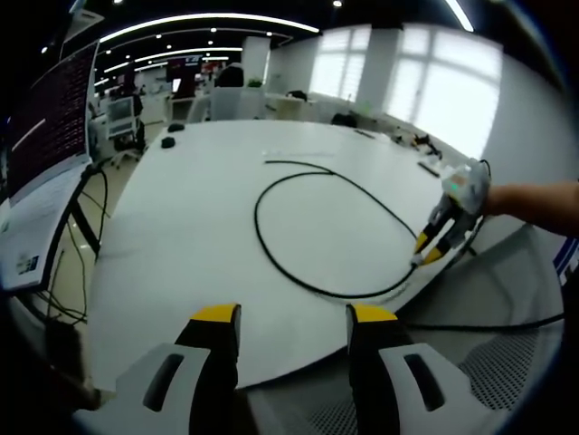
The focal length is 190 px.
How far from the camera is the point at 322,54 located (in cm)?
301.4

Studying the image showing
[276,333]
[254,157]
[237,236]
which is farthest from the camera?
[254,157]

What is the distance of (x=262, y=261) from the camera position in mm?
291

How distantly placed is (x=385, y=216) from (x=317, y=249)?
234 millimetres

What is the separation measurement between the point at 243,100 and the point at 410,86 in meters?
2.277

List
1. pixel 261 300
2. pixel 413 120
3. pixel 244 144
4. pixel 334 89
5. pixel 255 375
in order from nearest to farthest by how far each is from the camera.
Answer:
pixel 255 375
pixel 261 300
pixel 244 144
pixel 413 120
pixel 334 89

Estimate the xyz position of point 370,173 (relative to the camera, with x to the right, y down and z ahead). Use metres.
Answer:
(0.286, -0.167, 0.651)

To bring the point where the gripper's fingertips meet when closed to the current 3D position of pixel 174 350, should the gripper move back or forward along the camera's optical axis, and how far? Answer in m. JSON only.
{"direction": "back", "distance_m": 0.068}

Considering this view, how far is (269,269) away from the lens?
0.282 metres

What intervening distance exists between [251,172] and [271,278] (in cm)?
33.0

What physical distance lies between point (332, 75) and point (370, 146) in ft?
10.536

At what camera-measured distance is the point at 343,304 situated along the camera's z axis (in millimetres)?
251

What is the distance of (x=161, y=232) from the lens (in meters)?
0.295

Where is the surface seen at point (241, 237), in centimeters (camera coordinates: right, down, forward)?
(-8.9, 3.2, 32.2)

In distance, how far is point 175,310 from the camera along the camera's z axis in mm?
198

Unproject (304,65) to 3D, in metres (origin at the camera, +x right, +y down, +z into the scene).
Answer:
(0.290, -3.772, 3.610)

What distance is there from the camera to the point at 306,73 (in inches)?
143.88

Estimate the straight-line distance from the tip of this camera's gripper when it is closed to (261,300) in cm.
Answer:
14.2

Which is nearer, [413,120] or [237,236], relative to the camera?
[237,236]

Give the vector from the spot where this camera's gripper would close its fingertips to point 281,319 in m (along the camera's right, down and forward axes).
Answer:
(-0.017, 0.070, 0.107)

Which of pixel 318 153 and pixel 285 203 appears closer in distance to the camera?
pixel 285 203

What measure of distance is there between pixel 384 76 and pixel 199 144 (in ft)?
9.665

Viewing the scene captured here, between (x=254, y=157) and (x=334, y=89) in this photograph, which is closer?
(x=254, y=157)

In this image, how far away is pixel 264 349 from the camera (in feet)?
0.616

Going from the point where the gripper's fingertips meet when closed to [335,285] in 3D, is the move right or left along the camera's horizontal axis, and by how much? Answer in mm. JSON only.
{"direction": "right", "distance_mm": 61}

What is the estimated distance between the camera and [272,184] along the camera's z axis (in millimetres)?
474

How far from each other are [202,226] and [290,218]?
0.568 ft
